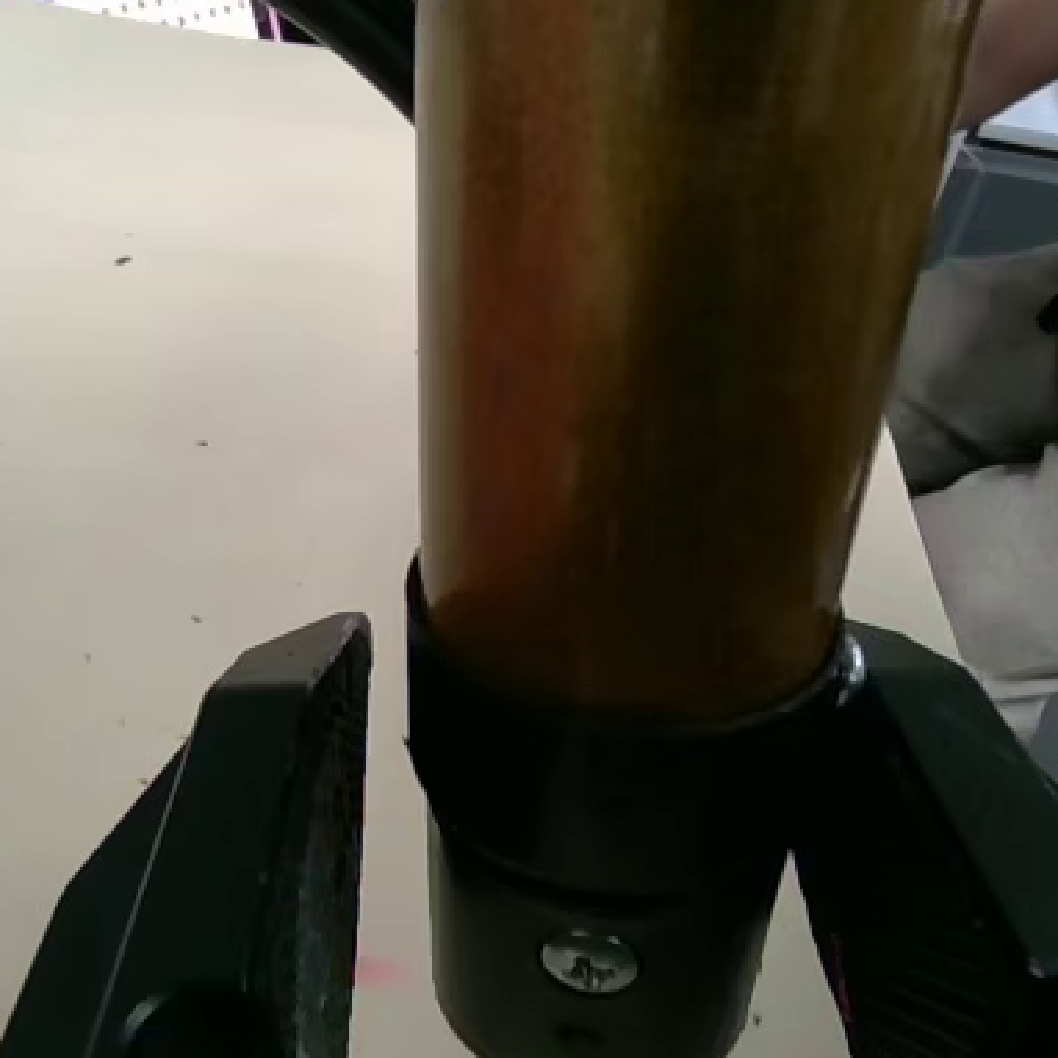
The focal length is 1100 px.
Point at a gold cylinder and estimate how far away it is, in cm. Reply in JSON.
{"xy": [718, 258], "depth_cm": 5.6}
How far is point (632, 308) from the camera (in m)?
0.06
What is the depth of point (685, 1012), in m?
0.09
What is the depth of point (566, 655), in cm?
6.9
